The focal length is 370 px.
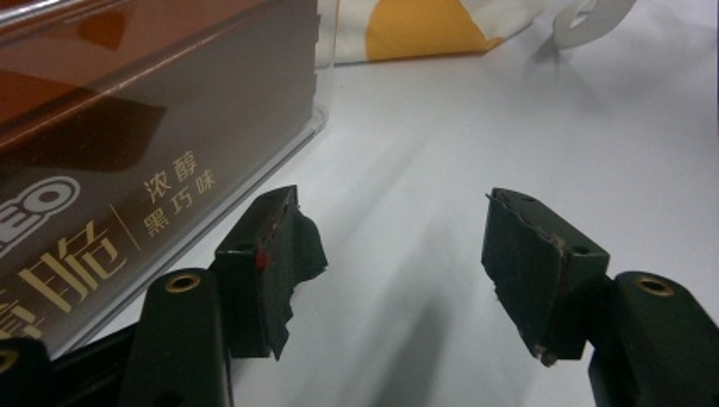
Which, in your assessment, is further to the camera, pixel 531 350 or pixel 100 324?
pixel 100 324

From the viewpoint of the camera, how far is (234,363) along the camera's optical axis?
4.12 inches

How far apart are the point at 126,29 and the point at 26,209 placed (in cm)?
4.0

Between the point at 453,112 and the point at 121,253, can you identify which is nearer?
the point at 121,253

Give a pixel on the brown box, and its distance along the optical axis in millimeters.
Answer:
(128,111), 79 millimeters

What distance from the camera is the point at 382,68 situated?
200 millimetres

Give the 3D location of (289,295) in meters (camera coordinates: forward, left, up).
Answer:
(0.085, 0.016, -0.021)

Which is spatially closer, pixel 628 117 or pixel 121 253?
pixel 121 253

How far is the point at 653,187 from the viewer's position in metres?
0.17

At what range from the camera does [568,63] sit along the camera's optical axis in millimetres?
233

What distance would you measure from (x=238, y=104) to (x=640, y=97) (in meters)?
0.24

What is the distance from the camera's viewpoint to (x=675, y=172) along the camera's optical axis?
0.18 m

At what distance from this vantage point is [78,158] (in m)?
0.07

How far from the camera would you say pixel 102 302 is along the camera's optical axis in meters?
0.10

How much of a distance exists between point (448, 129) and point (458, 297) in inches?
3.38

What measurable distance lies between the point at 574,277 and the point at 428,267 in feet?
0.23

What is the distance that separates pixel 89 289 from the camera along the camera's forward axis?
0.301 ft

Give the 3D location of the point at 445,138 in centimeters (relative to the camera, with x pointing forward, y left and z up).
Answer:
(17.4, -4.0, 3.1)
